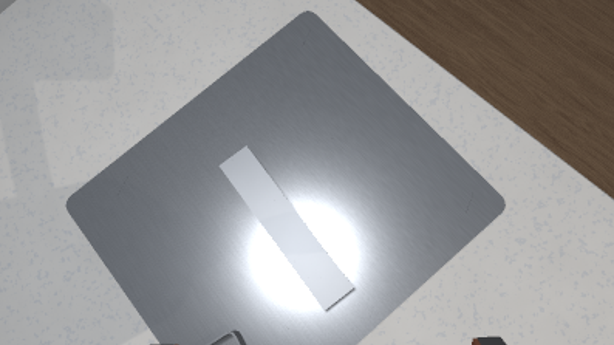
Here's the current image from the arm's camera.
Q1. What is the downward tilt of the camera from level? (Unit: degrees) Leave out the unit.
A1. 70

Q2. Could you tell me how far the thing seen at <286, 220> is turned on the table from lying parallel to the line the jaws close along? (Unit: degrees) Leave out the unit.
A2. 54

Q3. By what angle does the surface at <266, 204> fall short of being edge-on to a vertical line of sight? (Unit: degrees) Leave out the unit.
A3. 90

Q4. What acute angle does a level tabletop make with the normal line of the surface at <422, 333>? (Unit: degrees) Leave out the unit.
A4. 90

